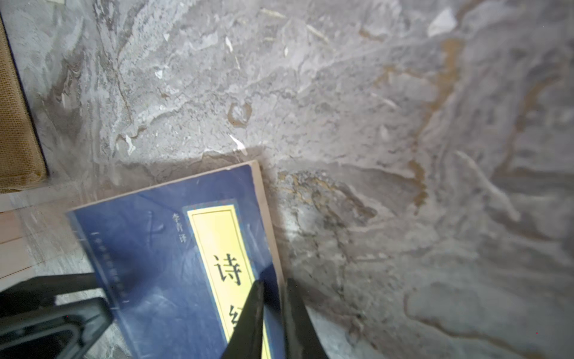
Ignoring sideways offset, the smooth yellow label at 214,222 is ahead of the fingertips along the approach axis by 1.4 centimetres.
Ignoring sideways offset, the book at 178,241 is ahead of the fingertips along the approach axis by 1.9 centimetres.
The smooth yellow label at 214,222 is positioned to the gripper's left.
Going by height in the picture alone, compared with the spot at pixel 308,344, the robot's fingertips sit higher.
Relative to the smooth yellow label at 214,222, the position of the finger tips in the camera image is lower.
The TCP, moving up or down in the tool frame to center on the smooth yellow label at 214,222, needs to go 2.7 centimetres up.
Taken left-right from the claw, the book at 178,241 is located 5.3 centimetres to the left.
